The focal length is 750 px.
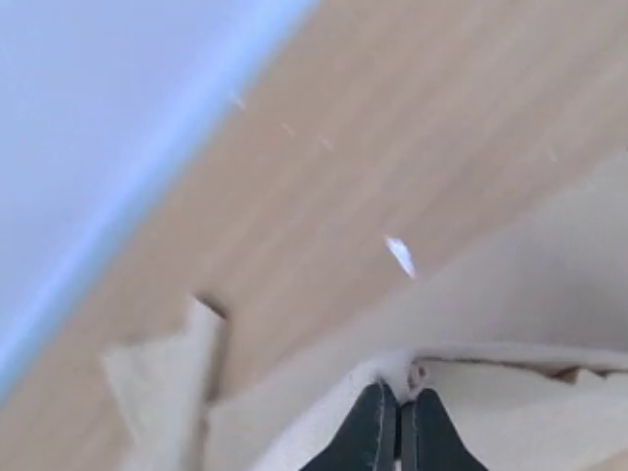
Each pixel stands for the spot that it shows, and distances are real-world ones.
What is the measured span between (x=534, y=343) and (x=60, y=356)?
434 mm

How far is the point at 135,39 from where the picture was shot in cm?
55.2

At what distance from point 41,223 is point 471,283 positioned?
36.9 centimetres

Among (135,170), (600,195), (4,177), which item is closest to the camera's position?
(600,195)

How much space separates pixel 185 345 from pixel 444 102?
271 millimetres

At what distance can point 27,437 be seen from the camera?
2.297 feet

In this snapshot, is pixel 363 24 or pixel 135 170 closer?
pixel 363 24

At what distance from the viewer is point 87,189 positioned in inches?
25.09

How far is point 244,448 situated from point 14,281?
26.9 centimetres

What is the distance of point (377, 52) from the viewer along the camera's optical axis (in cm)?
50.6

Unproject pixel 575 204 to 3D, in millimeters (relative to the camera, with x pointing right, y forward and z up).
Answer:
(148, 415, 18)

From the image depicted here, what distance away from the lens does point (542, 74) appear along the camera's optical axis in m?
0.435

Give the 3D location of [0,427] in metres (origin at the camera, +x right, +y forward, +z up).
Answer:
(-0.289, 0.725, -0.180)

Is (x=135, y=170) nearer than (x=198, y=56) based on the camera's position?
No

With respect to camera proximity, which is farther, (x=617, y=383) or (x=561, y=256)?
(x=561, y=256)

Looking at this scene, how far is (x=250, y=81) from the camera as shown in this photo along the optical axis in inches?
22.48

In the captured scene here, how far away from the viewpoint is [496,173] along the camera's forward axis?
446 mm

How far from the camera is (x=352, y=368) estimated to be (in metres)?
0.496

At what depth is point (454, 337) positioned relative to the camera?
1.487 ft

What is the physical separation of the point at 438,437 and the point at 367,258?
1.272ft

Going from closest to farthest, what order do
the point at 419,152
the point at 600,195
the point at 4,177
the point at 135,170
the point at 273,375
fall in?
the point at 600,195, the point at 419,152, the point at 273,375, the point at 4,177, the point at 135,170

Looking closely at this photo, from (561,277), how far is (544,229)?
0.098 feet

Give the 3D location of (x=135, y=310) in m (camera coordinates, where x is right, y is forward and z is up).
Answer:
(-0.142, 0.627, -0.062)
